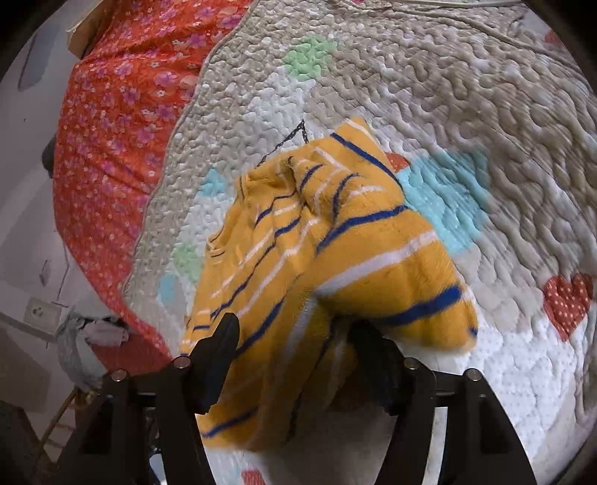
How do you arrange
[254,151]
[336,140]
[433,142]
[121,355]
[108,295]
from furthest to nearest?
1. [121,355]
2. [108,295]
3. [254,151]
4. [336,140]
5. [433,142]

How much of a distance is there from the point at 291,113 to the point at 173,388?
0.305 m

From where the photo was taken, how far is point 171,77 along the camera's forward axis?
9.36 inches

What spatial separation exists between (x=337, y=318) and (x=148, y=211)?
1.409ft

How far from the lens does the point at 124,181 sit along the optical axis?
1.166 feet

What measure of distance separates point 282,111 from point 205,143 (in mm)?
131

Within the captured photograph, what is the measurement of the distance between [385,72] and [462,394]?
0.244 metres

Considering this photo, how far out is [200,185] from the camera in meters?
0.342

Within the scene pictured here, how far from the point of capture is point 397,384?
2.52 inches

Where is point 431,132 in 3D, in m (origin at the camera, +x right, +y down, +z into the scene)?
(0.103, -0.093, 0.132)

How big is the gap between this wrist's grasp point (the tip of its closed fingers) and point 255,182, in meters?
0.168

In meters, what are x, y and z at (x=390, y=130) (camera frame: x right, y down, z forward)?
(0.085, -0.112, 0.170)

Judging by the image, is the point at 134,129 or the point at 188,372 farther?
the point at 134,129

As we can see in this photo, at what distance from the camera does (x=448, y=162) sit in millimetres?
124

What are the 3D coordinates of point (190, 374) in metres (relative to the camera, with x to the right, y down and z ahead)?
(-0.038, 0.043, 0.070)

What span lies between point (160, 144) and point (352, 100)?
12.17 inches

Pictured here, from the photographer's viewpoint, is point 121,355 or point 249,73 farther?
point 121,355

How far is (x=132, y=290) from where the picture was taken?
498 mm

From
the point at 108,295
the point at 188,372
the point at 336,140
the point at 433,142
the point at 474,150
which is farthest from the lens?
the point at 108,295

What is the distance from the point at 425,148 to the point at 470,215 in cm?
6.5

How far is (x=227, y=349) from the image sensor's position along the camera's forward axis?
9.1 centimetres

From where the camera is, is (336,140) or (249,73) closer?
(336,140)

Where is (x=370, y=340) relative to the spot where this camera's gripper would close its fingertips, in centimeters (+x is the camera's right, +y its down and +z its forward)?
(3.0, -0.2, -4.2)

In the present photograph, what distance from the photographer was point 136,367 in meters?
1.152

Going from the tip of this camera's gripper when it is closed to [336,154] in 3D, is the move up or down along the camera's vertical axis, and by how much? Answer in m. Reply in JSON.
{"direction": "up", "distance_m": 0.118}

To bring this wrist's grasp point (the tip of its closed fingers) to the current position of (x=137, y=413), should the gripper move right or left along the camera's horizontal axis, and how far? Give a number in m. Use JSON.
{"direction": "left", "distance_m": 0.054}

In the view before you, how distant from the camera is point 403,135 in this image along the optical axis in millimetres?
158
